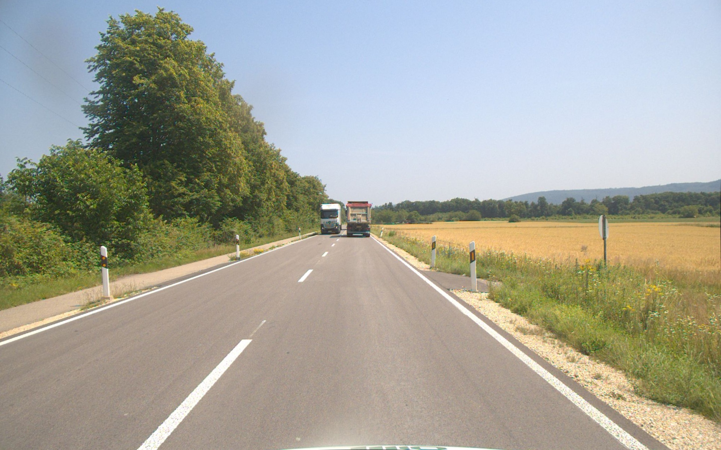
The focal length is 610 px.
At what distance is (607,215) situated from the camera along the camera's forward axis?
15.0m

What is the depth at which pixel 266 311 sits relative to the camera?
10436 millimetres

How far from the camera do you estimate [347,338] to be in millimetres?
8107

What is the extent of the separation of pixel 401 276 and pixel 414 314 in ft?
24.2

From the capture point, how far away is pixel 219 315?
10150 mm

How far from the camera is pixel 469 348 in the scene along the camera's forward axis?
743cm

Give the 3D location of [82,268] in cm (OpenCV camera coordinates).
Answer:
(-1060, 169, 2265)

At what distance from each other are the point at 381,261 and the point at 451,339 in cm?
1586

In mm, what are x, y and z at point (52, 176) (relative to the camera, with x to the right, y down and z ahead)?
(-11940, -1652, 23068)

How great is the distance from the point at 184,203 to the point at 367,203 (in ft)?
76.5

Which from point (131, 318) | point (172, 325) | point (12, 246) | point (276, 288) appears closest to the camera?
point (172, 325)

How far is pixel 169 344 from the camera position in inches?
309

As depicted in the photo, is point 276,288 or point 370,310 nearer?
point 370,310

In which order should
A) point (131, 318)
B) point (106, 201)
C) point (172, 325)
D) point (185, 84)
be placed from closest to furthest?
point (172, 325) < point (131, 318) < point (106, 201) < point (185, 84)

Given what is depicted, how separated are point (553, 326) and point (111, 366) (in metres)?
6.34

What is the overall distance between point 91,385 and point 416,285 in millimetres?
9941

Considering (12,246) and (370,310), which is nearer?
(370,310)

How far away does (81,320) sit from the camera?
407 inches

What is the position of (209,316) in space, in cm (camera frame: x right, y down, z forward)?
(-264, 153, 1023)

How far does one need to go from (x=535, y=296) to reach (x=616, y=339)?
12.3 ft

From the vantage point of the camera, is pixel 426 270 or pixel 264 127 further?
pixel 264 127

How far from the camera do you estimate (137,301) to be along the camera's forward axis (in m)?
12.8

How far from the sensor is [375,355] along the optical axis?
7.07 metres
